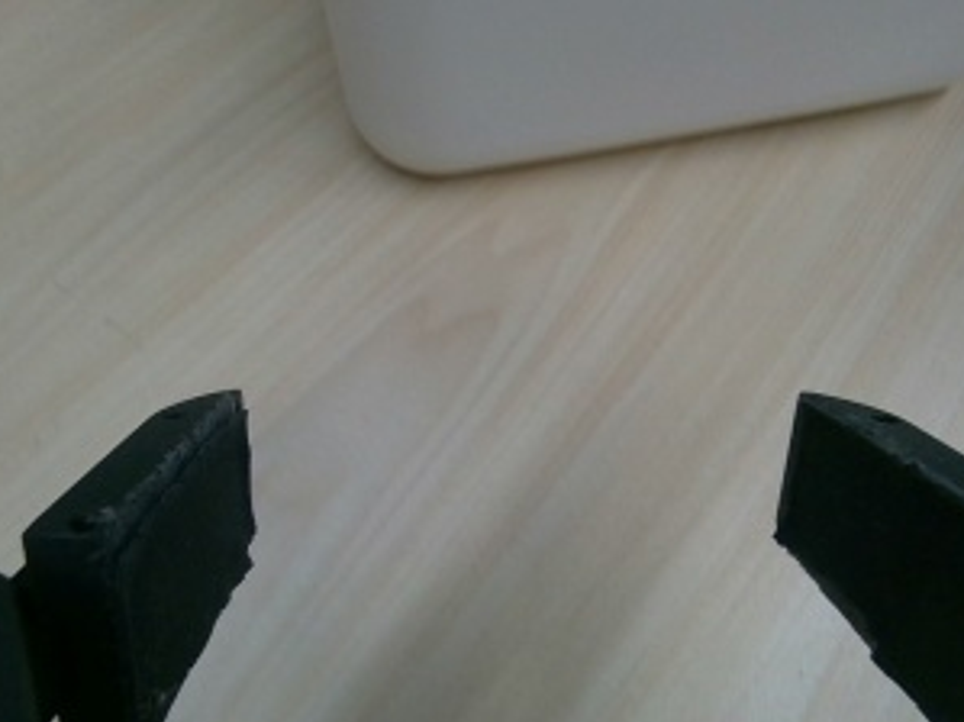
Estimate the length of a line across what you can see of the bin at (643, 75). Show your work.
Real size ≈ 21.9 cm
Edges: (343, 87), (946, 87)
Size in pixels = 946 - 343 = 603 px
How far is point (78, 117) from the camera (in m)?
0.274
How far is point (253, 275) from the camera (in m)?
0.237
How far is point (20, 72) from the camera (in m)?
0.287
